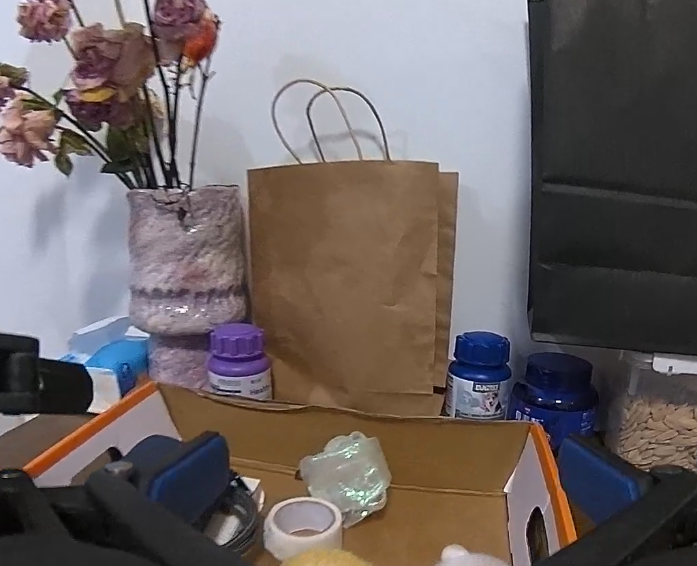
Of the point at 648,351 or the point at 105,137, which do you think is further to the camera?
the point at 105,137

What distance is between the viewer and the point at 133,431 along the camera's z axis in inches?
14.65

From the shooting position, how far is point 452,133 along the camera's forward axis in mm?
494

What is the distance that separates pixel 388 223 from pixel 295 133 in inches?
6.78

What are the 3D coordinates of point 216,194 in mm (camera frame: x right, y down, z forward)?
(-132, -89, 488)

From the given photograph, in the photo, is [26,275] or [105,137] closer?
[105,137]

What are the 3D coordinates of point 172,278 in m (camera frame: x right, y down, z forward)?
(-0.173, -0.006, 0.477)

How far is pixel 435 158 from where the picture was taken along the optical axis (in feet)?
1.651

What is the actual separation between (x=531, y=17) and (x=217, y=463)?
48.1 centimetres

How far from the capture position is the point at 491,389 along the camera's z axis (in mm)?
456

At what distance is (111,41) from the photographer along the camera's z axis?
36.2 centimetres

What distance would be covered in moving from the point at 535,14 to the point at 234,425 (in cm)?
46.9

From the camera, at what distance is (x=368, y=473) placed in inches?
13.15

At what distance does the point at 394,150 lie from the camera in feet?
1.691

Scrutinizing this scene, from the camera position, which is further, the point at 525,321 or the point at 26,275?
the point at 26,275

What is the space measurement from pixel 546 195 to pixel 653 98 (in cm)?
12.5

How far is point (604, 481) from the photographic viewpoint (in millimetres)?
96
